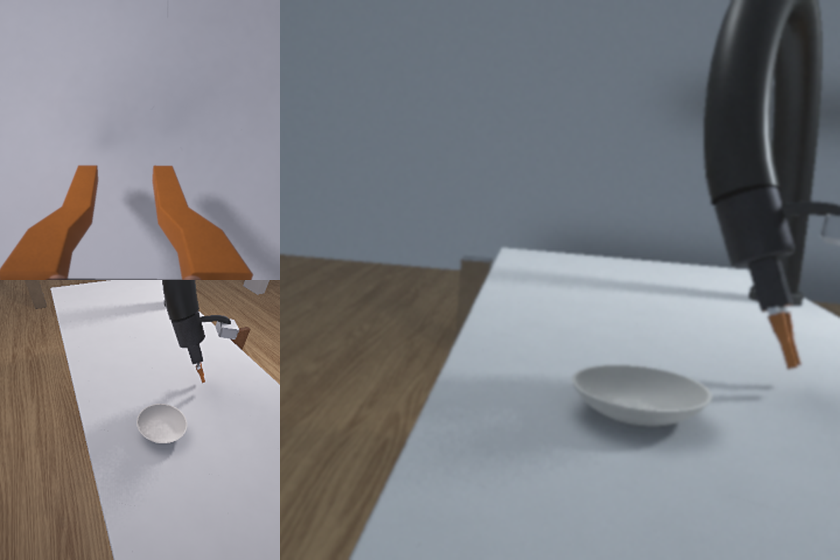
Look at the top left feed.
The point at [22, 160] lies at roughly 5in from the camera.
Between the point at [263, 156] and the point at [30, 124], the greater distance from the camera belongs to the point at [263, 156].
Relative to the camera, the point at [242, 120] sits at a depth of 6in.
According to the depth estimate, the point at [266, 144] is 7in from the camera.
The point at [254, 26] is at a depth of 6in.
